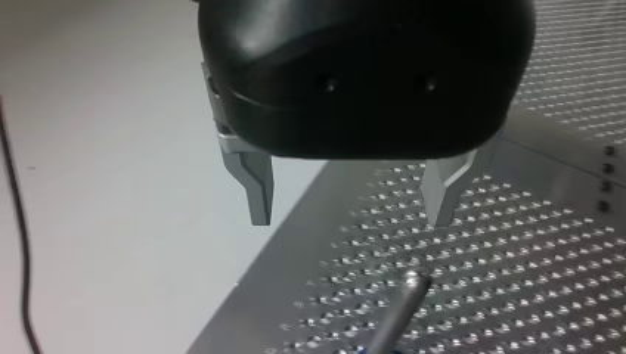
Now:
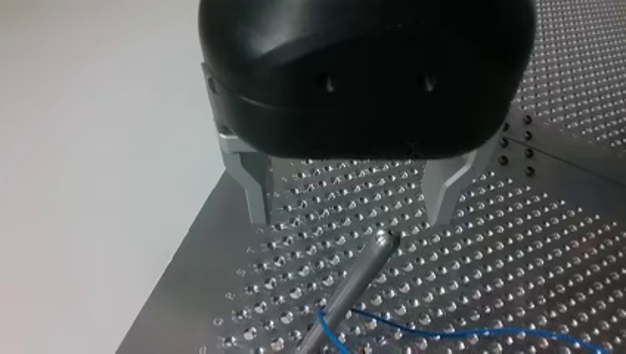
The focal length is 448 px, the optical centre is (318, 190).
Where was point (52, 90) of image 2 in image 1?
[156, 126]
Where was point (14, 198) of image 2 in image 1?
[112, 219]
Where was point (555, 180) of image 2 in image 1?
out of view
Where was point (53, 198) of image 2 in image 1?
[144, 221]
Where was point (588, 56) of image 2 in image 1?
out of view
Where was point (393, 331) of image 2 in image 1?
out of view
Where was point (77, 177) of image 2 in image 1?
[166, 203]
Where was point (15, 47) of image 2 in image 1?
[130, 89]
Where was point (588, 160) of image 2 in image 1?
out of view
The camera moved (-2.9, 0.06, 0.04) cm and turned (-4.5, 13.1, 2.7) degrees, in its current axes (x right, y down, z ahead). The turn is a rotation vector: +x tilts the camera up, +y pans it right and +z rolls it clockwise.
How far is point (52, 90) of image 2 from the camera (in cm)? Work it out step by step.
In image 1: (156, 126)
Lens distortion: small
Without the rotation = (156, 126) rotated by (4.5, -13.1, -2.7) degrees = (19, 91)
Shift in x = 19 − 52 = -33 px
Pixels from centre = 19 − 318 = -299 px
Depth = (focal length × move right − pixels from centre × move ahead) / shift = (448 × (-2.9) − (-299) × 0.04) / (-33) = (-1299.2 − (-11.96)) / (-33) = -1287.24 / (-33) = 39.0 cm
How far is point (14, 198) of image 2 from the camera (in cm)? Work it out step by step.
In image 1: (112, 219)
Lens distortion: small
Without the rotation = (112, 219) rotated by (4.5, -13.1, -2.7) degrees = (-27, 199)
Shift in x = -27 − 14 = -41 px
Pixels from centre = -27 − 318 = -345 px
Depth = (focal length × move right − pixels from centre × move ahead) / shift = (448 × (-2.9) − (-345) × 0.04) / (-41) = (-1299.2 − (-13.8)) / (-41) = -1285.4 / (-41) = 31.4 cm
